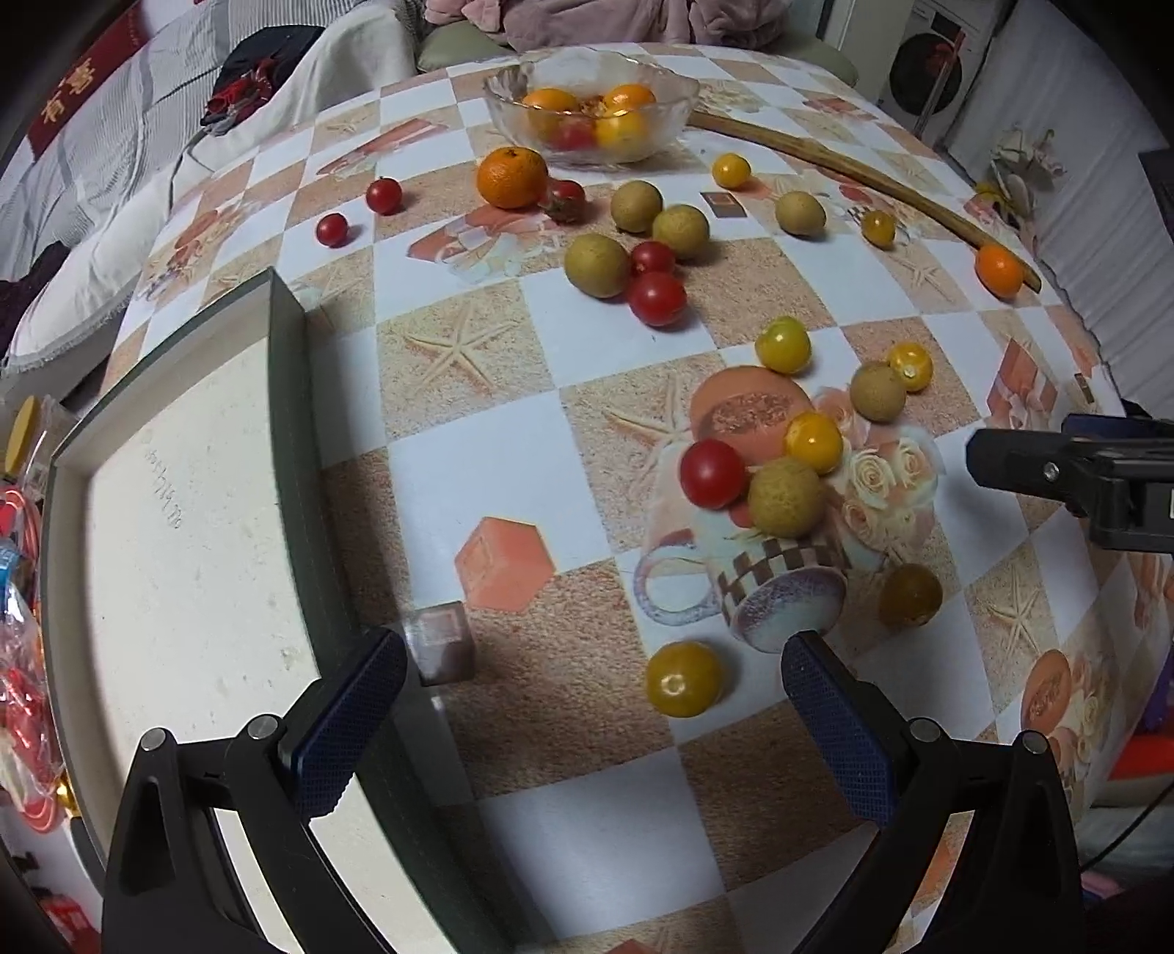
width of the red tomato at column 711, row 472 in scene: 2.1 cm
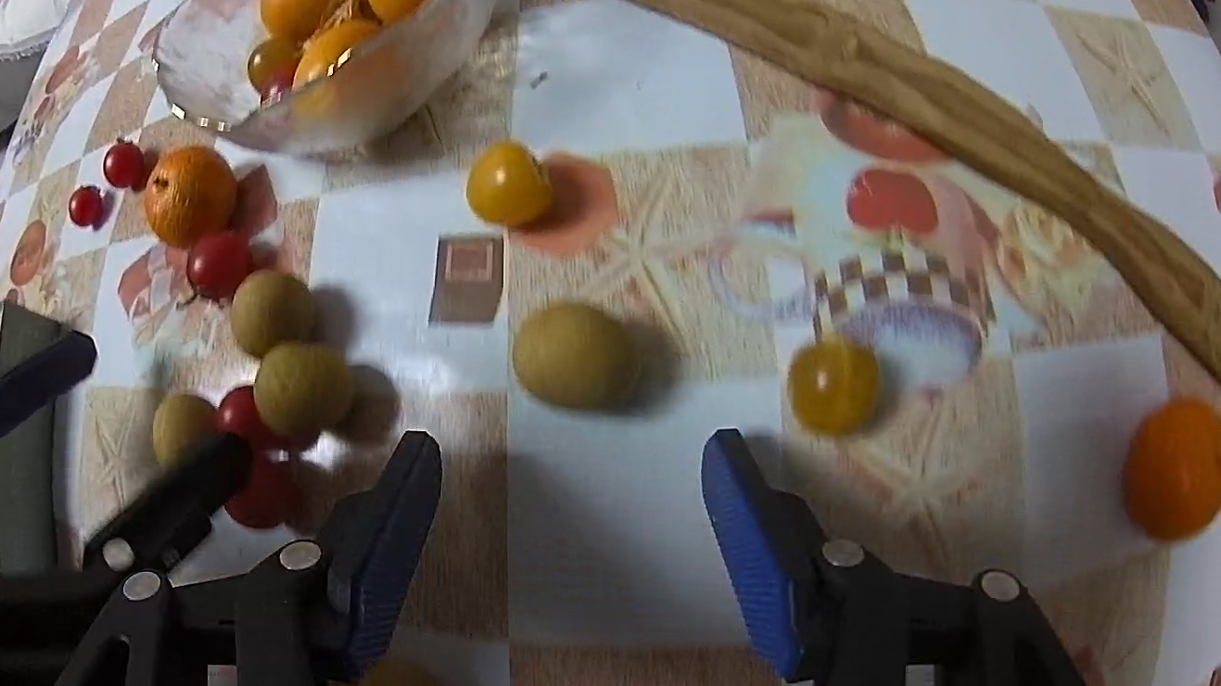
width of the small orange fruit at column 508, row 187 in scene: 2.1 cm
